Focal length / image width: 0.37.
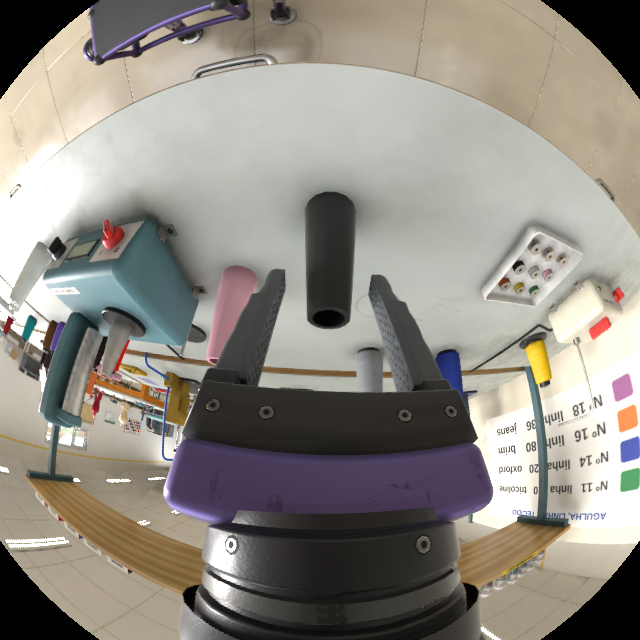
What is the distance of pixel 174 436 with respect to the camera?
1035.6 centimetres

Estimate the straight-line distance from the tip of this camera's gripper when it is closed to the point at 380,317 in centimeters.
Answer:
5.2

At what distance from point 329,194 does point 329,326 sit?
0.123m

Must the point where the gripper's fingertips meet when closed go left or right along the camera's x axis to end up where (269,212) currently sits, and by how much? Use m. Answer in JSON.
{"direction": "left", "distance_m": 0.057}

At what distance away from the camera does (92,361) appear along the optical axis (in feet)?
0.725

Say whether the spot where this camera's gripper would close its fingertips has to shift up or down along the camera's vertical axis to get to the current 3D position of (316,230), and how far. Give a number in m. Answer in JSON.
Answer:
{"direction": "up", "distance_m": 0.043}

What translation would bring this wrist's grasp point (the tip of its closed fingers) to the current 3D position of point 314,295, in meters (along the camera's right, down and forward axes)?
(-0.009, 0.012, -0.016)

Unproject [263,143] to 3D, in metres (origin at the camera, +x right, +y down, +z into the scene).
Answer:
(-0.047, -0.148, 0.153)

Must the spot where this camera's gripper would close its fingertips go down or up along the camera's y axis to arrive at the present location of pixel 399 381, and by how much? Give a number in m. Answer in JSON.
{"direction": "down", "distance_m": 0.054}

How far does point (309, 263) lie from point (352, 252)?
1.41 inches

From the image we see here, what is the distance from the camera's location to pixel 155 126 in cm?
11.9

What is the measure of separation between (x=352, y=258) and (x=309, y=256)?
0.033m

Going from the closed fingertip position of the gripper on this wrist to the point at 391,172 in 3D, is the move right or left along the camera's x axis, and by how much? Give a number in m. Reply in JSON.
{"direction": "right", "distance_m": 0.058}

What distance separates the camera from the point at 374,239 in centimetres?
24.4

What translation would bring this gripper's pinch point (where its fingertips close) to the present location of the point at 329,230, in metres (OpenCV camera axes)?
(0.002, -0.042, 0.005)

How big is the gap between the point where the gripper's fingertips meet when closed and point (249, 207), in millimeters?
125

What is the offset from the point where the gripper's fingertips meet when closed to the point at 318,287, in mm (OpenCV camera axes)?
(-7, 6, -15)

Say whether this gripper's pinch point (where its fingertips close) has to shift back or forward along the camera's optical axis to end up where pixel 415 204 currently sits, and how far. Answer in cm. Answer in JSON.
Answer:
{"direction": "forward", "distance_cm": 3.3}

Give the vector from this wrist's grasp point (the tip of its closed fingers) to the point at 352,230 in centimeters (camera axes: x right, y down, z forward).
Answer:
(2.2, -4.7, 1.9)

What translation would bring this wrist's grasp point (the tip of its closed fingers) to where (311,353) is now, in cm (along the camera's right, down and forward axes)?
(-2.5, 10.3, 36.1)
